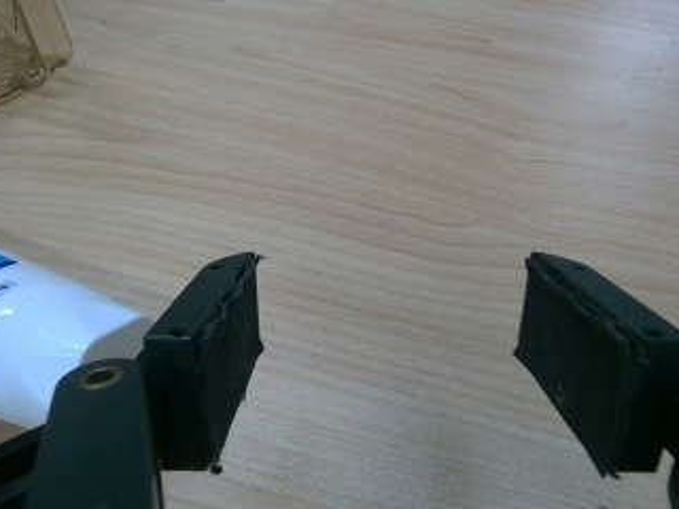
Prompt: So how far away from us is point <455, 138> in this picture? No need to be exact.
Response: 22cm

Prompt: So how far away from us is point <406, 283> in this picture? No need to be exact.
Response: 17cm

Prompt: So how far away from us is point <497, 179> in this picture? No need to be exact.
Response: 20cm

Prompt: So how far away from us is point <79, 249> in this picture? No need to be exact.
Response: 18cm

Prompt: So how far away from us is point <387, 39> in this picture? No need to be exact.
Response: 27cm

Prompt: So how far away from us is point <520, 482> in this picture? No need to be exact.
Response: 13cm

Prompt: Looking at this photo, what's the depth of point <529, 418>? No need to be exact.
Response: 14cm

